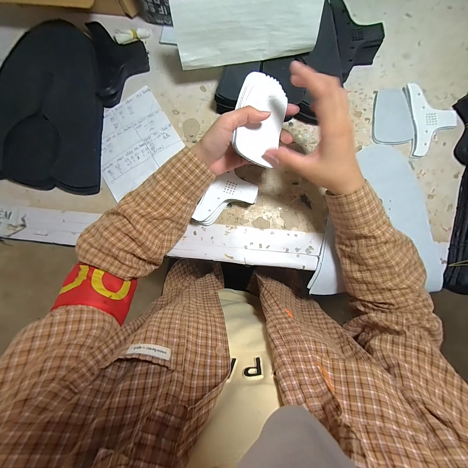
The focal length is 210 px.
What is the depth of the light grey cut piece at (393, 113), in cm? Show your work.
Opposite edges: (393, 88), (393, 145)
Real size ≈ 9.8 cm
Apparent size = 145 - 88 = 57 px
Depth = focal length * real size / apparent size = 210 * 9.8 / 57 = 36.1 cm
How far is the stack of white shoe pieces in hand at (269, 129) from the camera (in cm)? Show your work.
Opposite edges: (269, 75), (249, 162)
Real size ≈ 11.3 cm
Apparent size = sqrt((269 - 249)^2 + (162 - 75)^2) = 89 px
Depth = focal length * real size / apparent size = 210 * 11.3 / 89 = 26.7 cm
